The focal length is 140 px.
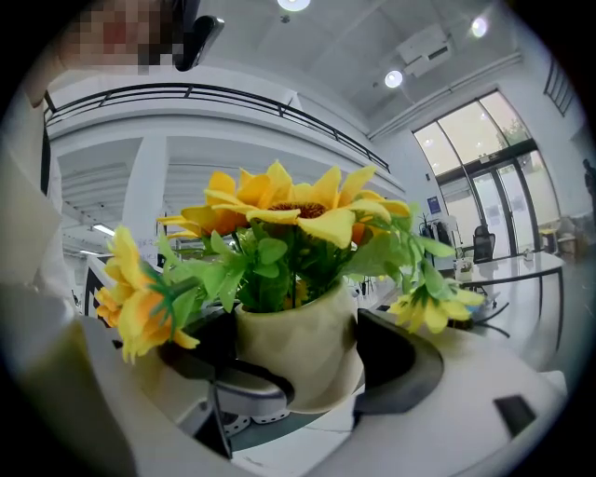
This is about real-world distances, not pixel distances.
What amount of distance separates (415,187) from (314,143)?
11.303 feet

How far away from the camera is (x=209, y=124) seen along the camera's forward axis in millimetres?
929

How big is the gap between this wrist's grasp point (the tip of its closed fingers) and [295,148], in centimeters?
171.2

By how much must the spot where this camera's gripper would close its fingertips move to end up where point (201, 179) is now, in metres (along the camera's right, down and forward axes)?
(-1.387, -0.907, 1.618)

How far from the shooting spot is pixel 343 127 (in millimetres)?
3149

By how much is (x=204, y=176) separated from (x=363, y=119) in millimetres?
5001

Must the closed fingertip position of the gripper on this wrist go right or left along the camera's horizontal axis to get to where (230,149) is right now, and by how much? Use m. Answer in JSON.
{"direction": "left", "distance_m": 0.640}

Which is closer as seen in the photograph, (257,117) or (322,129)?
(257,117)

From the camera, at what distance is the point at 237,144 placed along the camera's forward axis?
1122 mm

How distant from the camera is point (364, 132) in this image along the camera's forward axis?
3.67 m

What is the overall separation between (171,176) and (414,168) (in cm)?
543.3

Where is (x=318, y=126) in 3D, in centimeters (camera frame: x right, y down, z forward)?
(38.3, -208.2, 219.6)

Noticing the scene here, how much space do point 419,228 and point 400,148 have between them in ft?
8.17

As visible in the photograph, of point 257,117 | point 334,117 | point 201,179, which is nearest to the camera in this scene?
point 257,117

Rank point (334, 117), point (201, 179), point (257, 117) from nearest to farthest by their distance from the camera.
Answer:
point (257, 117), point (201, 179), point (334, 117)

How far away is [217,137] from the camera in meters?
0.98

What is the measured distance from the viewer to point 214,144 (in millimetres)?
1027

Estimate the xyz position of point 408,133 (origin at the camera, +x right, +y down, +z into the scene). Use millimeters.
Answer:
(3368, -3170, 3001)

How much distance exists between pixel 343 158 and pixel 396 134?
3466mm

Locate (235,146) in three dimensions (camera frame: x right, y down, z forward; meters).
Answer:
(-0.593, -0.870, 1.136)

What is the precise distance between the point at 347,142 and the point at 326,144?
147.1 centimetres

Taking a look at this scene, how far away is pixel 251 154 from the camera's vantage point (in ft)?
4.23

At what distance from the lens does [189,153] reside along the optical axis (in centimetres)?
100.0

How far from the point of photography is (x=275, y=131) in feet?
4.31
